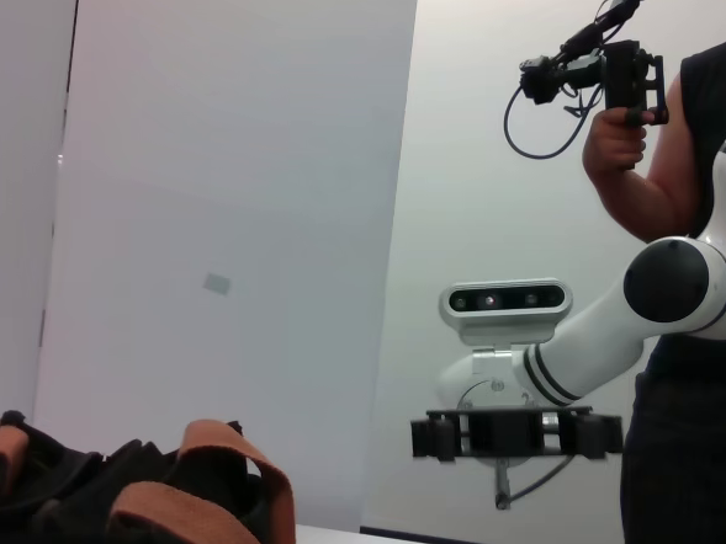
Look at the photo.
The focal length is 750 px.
Who is nearer to the camera, point x=408, y=497 or point x=328, y=355? Answer in a sentence. Checking point x=408, y=497 against point x=328, y=355, the one with less depth is point x=328, y=355.
Who is nearer to the camera, point x=403, y=316 or point x=57, y=75? Answer in a sentence. Checking point x=403, y=316 against point x=57, y=75, the one with less depth is point x=57, y=75.
Who is nearer to the camera, point x=695, y=30 or point x=89, y=21? Answer in a sentence. Checking point x=695, y=30 against point x=89, y=21, the one with less depth is point x=89, y=21.
From this vantage point, how far off is point x=397, y=476? Use meters. Roughly is fine. Tell me briefly. The picture puts point x=397, y=476 at a depth of 2.3 m.
Let me check the distance from point x=328, y=355 to point x=408, y=497. Use meters. Roughly is fine. Answer in a sentence. Point x=408, y=497 lies at a distance from point x=328, y=355 of about 1.6 m.
